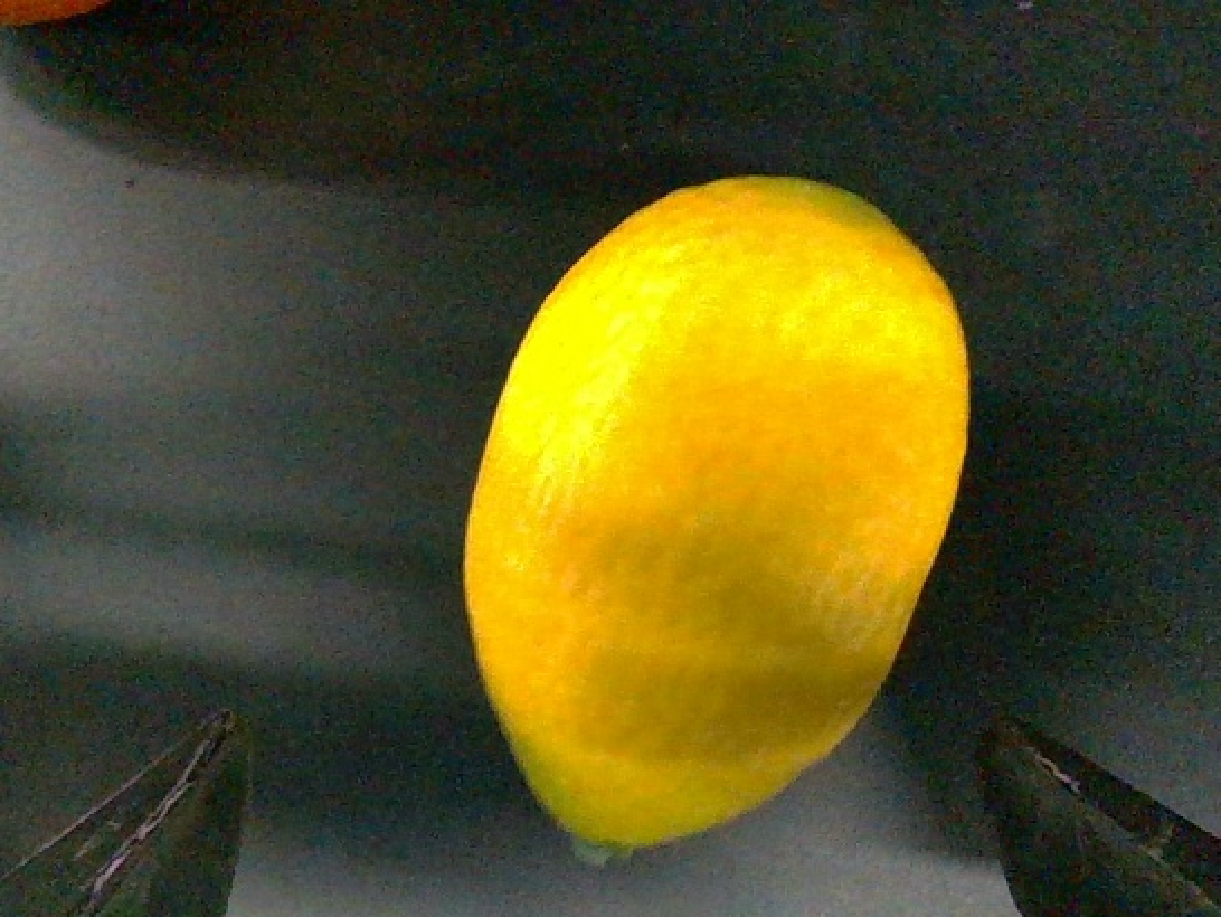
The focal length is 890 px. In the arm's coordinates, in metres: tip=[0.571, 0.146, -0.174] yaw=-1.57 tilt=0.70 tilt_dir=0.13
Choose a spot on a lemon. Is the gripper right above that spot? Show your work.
Lemon: pixel (721, 502)
Where the gripper would land: (604, 747)
Error right in the picture ≈ 0.011 m
Error up in the picture ≈ 0.024 m
Picture right, in the arm's axes = (cos(yaw), sin(yaw)) = (cos(-1.57), sin(-1.57)) = (0.001, -1.000)
Picture up, in the arm's axes = (-sin(yaw), cos(yaw)) = (1.000, 0.001)
Move = error right × picture right + error up × picture up = 0.011 × (0.001, -1.000) + 0.024 × (1.000, 0.001) = (0.024, -0.011) m
Goal = tip + move = (0.571, 0.146) + (0.024, -0.011) = (0.595, 0.135) m
Length of the move = √(0.024² + (-0.011)²) = 0.026 m
Lined up (within 0.02 m)? 0.026 ≥ 0.02, so no
